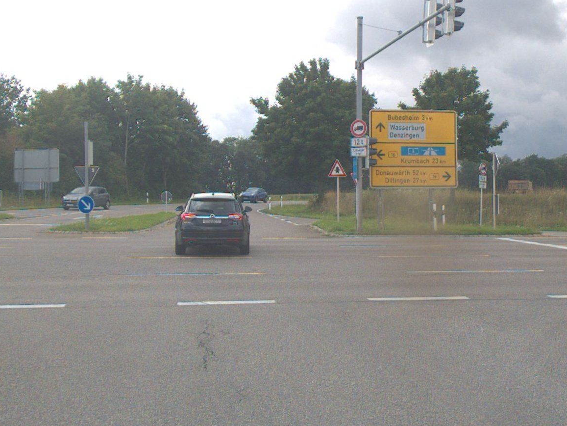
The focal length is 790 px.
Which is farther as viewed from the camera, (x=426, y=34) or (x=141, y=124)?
(x=141, y=124)

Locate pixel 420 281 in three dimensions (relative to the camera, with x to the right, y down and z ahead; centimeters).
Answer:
(242, 116, 1387)

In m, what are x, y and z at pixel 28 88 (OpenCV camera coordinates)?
(-25.11, -11.74, 79.49)

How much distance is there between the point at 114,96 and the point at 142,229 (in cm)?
5312

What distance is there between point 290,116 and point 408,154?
98.1ft

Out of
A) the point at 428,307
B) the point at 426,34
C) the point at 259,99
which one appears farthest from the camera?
the point at 259,99

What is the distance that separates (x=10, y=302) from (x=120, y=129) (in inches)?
2775

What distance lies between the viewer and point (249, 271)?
15549 millimetres

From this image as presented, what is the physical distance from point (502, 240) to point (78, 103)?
4860 centimetres

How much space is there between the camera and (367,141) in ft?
93.3

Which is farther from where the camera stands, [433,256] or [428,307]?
[433,256]

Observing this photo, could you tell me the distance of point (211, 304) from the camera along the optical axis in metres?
11.3

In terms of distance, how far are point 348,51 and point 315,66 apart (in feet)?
104

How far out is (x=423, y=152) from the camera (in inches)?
1174

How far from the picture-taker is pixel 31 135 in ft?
212

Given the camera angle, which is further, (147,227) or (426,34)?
(147,227)

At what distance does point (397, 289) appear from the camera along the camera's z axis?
1289 cm

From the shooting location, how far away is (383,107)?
2961cm

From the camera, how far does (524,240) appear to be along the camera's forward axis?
24.7m

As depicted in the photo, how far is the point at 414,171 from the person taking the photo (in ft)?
97.5

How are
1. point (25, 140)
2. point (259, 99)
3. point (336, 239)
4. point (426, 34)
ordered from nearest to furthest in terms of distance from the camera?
point (426, 34), point (336, 239), point (259, 99), point (25, 140)

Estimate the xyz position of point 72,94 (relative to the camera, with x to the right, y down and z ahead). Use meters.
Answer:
(-17.65, -9.46, 67.41)

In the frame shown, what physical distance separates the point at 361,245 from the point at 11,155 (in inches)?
1751
